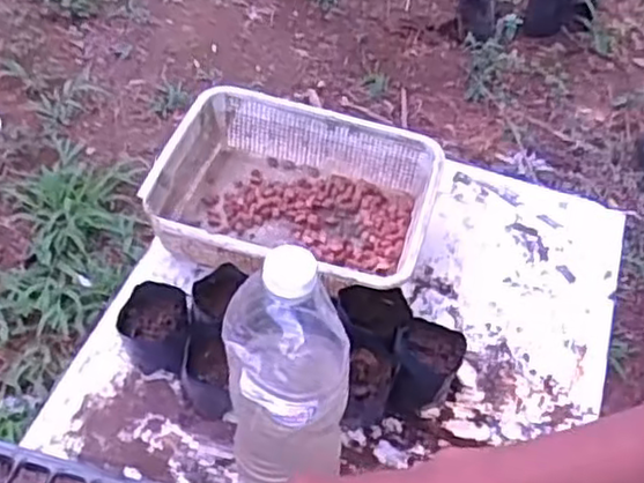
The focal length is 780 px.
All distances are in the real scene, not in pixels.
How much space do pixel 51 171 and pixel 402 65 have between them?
39.41 inches

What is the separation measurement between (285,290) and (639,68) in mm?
2120

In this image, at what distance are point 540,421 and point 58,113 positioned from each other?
1.67 metres

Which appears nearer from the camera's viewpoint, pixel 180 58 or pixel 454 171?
pixel 454 171

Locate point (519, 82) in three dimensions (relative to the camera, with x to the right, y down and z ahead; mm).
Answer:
(552, -444, 2157)

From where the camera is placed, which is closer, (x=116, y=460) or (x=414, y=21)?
(x=116, y=460)

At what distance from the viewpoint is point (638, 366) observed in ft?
5.09

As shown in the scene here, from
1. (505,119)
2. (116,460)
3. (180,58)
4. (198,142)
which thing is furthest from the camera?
(180,58)

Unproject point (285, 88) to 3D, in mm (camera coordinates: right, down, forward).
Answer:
(-106, -440, 2245)

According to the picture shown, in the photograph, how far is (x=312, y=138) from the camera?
0.93m

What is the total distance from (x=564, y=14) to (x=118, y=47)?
51.08 inches

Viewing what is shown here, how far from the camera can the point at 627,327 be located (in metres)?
1.61

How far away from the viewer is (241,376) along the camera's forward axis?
0.52 m

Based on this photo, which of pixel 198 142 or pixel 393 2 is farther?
pixel 393 2

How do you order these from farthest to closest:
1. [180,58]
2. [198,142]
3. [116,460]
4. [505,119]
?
[180,58]
[505,119]
[198,142]
[116,460]

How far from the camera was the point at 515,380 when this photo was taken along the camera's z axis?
784 mm

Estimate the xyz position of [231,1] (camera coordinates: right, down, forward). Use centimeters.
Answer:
(-28.9, -77.0, 251.7)

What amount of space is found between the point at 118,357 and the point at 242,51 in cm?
169.2

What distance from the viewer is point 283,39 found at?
7.783 feet

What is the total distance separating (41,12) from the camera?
229.2cm

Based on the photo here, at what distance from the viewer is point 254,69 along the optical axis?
90.26 inches

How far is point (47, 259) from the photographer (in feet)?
5.63

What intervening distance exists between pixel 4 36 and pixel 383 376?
72.64 inches
